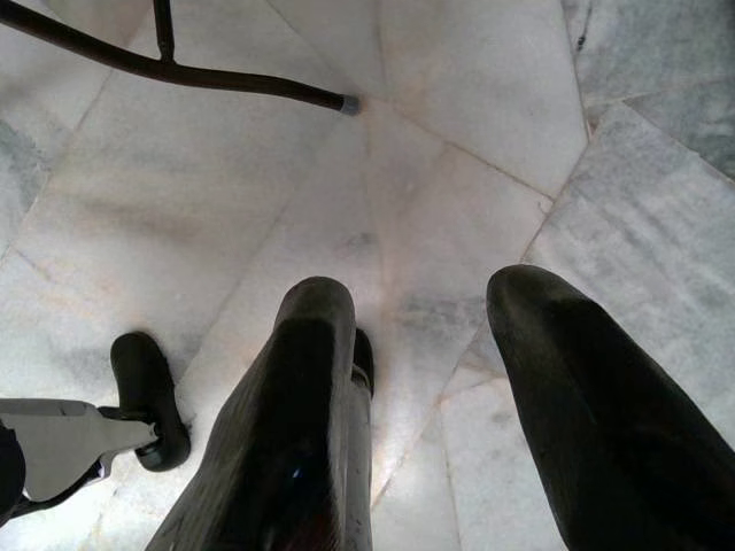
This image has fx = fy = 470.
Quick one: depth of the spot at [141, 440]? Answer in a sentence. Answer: It's 0.551 m away.
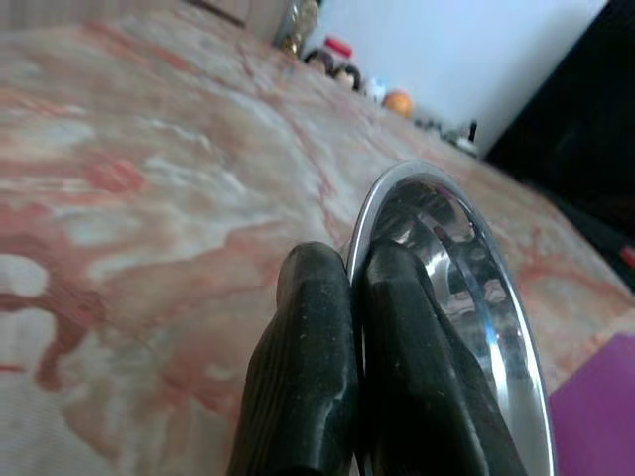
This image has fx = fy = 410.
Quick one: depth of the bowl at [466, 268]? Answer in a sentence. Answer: It's 0.189 m away.
